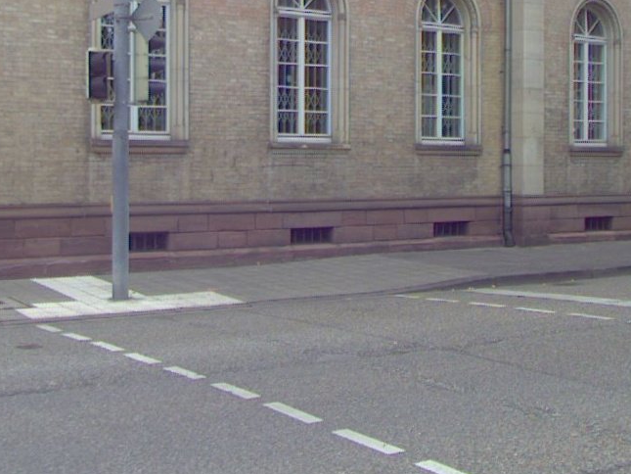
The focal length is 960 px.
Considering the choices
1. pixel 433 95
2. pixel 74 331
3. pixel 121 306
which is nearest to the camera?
pixel 74 331

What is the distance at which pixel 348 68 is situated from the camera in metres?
15.9

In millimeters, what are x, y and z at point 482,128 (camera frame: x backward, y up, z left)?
(-17898, 1927, -3033)

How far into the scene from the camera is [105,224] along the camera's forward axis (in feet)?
44.2

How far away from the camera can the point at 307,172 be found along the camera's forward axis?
1564 centimetres

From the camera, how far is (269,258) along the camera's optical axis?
15058mm

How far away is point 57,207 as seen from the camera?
13044 millimetres

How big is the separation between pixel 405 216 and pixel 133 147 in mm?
5247

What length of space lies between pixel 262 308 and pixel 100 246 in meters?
3.72

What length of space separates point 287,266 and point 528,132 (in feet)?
20.4

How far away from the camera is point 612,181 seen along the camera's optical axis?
19624mm

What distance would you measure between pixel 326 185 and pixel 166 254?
3113mm

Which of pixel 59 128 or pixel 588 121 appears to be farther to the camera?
pixel 588 121

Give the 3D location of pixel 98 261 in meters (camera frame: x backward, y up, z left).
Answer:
(-13.41, -0.33, 3.07)

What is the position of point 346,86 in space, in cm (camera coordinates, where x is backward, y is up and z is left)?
(-1596, 240, -50)

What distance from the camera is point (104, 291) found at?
464 inches

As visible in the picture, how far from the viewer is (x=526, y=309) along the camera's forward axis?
10.3 meters

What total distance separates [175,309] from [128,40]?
3159 millimetres

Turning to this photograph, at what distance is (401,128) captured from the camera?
16.7 m

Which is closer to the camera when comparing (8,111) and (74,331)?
(74,331)

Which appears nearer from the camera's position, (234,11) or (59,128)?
(59,128)

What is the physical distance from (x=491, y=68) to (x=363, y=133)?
128 inches

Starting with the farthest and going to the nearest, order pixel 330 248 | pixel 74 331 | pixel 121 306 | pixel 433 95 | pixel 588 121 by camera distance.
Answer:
pixel 588 121, pixel 433 95, pixel 330 248, pixel 121 306, pixel 74 331
